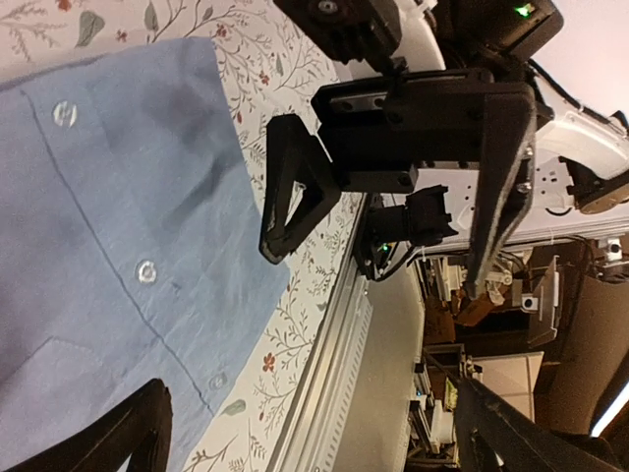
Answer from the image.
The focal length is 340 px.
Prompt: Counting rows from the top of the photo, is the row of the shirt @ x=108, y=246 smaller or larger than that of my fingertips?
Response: smaller

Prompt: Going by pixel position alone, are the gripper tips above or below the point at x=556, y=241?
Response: below

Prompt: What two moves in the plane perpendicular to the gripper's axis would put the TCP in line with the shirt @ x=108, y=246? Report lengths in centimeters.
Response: left: 9.6 centimeters, up: 2.1 centimeters

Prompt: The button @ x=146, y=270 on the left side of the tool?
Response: yes

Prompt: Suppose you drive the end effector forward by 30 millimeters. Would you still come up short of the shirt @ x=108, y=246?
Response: yes

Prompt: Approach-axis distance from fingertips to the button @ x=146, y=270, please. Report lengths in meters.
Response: roughly 0.069 meters

